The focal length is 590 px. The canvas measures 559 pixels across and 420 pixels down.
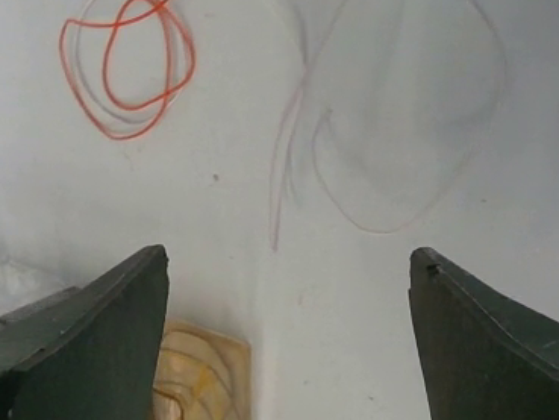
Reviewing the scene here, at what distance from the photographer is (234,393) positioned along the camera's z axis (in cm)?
36.2

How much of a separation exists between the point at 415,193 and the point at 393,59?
61mm

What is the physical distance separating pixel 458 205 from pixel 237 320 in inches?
6.02

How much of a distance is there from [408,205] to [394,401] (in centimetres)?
10.6

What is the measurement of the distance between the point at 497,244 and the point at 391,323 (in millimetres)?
69

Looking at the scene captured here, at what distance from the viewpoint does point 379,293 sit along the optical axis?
0.295 meters

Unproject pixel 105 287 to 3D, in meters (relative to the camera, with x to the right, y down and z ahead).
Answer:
(-0.033, 0.015, 0.114)

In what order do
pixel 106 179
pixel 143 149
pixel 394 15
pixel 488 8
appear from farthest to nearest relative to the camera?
pixel 106 179 → pixel 143 149 → pixel 394 15 → pixel 488 8

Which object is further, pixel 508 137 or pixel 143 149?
pixel 143 149

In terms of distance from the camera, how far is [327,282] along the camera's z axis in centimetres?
31.0

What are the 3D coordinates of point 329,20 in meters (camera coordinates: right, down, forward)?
(0.023, -0.087, 0.271)

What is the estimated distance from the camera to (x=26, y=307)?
389 millimetres

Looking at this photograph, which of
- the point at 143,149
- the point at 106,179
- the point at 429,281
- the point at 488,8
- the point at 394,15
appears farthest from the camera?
the point at 106,179

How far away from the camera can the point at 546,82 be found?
22.9cm

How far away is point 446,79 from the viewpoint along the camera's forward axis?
249 millimetres

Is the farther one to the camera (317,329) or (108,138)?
(108,138)

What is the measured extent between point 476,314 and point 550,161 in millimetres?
163

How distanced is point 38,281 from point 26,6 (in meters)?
0.189

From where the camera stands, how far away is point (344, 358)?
317 mm

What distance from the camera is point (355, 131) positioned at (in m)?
0.279

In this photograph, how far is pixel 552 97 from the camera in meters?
0.229

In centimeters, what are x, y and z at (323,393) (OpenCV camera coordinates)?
(2.4, 10.2, 33.1)

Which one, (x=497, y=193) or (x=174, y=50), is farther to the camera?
(x=174, y=50)
